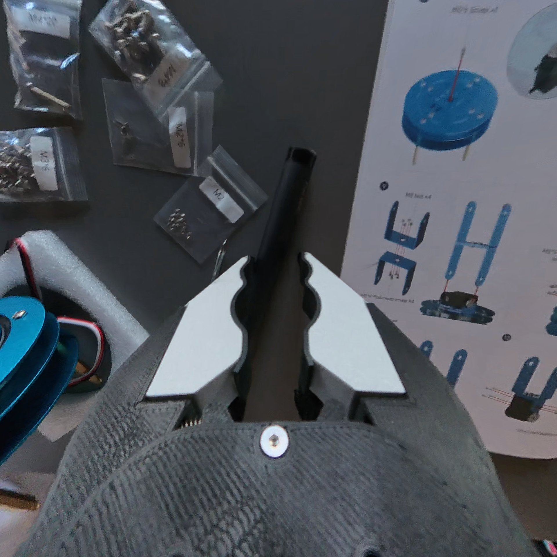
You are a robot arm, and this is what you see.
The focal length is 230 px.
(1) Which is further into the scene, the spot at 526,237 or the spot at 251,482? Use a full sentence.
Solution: As for the spot at 526,237 and the spot at 251,482, the farther away is the spot at 526,237.
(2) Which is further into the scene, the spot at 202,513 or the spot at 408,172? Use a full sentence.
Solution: As for the spot at 202,513 and the spot at 408,172, the farther away is the spot at 408,172.
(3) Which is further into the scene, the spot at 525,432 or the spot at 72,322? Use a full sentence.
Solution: As for the spot at 525,432 and the spot at 72,322, the farther away is the spot at 525,432.
